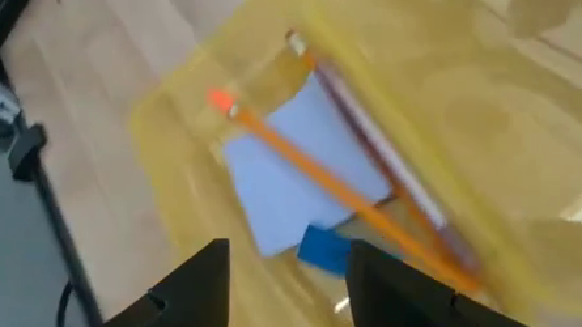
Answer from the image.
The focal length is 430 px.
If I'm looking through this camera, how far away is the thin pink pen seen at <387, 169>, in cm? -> Somewhere near 22.4 cm.
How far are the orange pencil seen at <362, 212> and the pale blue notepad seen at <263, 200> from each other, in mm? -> 64 mm
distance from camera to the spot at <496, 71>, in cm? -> 21.2 cm or so.
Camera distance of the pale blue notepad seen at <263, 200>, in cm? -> Roughly 25.7 cm.
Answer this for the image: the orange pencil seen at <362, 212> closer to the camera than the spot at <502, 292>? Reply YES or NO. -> NO
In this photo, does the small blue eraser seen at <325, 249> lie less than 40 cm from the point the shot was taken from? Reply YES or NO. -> YES
